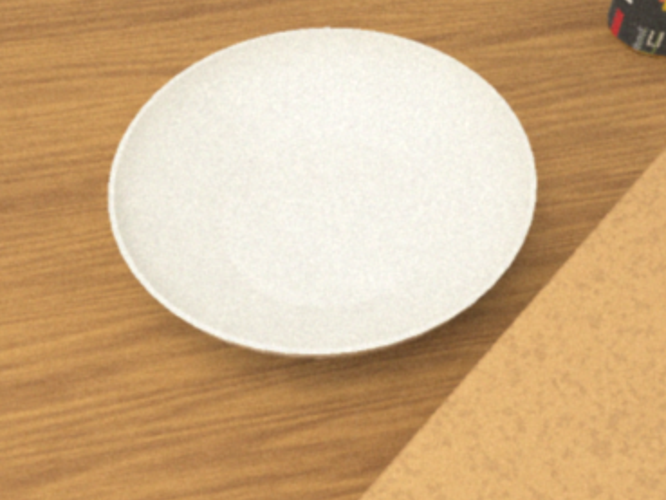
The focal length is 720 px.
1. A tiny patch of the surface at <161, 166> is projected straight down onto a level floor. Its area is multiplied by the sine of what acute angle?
46 deg.
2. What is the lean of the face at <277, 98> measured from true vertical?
52 deg.
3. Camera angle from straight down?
35 deg.
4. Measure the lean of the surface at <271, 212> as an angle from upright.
90 deg.
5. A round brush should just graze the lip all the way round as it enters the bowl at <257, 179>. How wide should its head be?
16.0 cm.
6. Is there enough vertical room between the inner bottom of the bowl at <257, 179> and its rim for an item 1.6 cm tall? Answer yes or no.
Yes.
